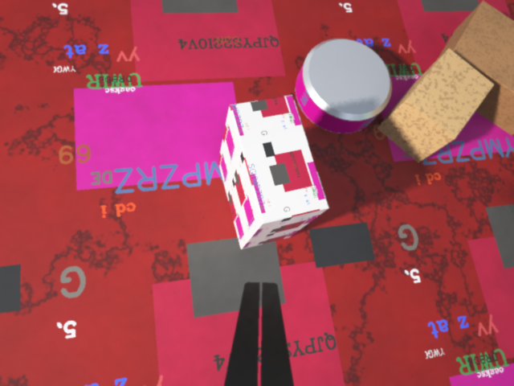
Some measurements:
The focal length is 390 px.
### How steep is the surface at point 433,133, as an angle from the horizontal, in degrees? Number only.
90

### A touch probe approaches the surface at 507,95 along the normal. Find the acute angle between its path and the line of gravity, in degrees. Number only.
89

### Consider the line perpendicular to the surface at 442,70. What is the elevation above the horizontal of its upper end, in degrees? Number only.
90

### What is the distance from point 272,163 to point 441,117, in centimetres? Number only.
17.7

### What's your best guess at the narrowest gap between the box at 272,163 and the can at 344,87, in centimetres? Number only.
5.5

